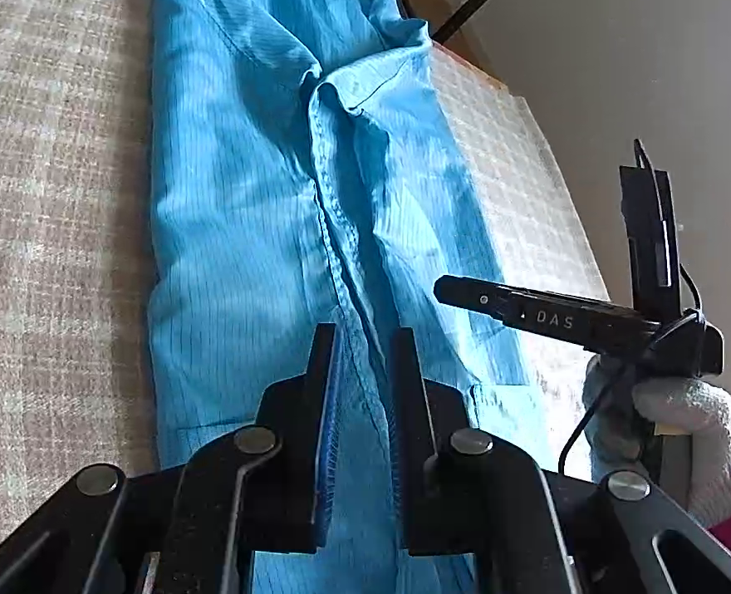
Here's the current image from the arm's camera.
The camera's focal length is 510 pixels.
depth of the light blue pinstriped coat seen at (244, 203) I'd estimate 12.5 inches.
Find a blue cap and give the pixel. No blue cap in view, so I can't say.
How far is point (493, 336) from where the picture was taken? The depth is 16.8 inches.
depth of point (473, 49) It's 60.5 inches away.
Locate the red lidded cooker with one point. I can't answer that: there isn't a red lidded cooker in the photo.
